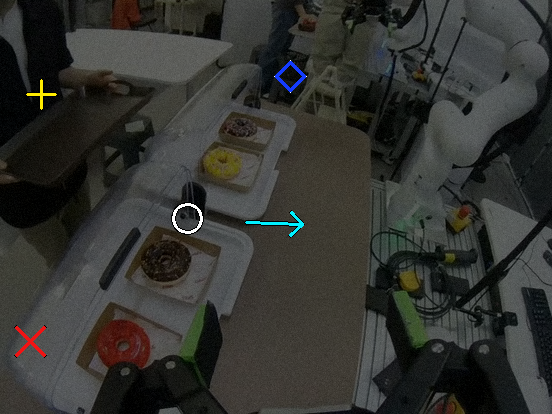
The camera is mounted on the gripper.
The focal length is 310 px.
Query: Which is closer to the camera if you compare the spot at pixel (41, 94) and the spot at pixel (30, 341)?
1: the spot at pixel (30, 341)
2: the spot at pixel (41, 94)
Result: 1: the spot at pixel (30, 341)
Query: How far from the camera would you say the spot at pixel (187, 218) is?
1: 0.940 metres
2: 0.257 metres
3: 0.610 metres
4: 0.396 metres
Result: 3: 0.610 metres
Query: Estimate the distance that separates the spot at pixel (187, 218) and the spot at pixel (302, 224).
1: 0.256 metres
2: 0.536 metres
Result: 1: 0.256 metres
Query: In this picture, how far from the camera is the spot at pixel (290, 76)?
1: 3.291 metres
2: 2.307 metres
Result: 2: 2.307 metres
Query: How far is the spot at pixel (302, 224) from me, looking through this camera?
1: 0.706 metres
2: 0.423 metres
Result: 1: 0.706 metres
